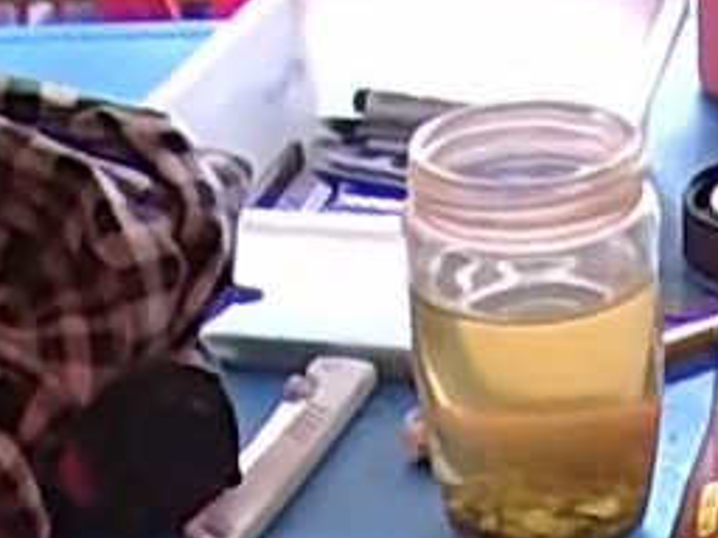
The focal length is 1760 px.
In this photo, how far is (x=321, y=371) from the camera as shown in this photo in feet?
2.069

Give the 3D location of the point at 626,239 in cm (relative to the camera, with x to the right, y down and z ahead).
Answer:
(7.6, -0.8, 49.9)

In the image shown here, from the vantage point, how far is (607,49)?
759mm

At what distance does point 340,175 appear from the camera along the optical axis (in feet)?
2.488

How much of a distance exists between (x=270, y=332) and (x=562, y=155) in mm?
171

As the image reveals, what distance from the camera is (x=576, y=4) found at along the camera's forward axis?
740 millimetres

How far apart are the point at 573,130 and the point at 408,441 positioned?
145 millimetres

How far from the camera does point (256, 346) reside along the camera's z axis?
2.116 feet

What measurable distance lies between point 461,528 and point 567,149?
125 mm

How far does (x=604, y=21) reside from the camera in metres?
0.745

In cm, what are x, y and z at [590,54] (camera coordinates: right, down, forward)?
(10.2, -9.4, 77.2)

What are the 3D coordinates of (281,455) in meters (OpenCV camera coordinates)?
(-0.025, 0.062, 0.587)

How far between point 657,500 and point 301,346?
143 millimetres

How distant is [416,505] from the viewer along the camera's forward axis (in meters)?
0.587

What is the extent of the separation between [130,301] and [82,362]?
0.077 ft

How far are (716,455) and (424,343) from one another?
0.105 m

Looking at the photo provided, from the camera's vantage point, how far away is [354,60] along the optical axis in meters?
0.818

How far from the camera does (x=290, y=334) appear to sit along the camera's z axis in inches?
25.13
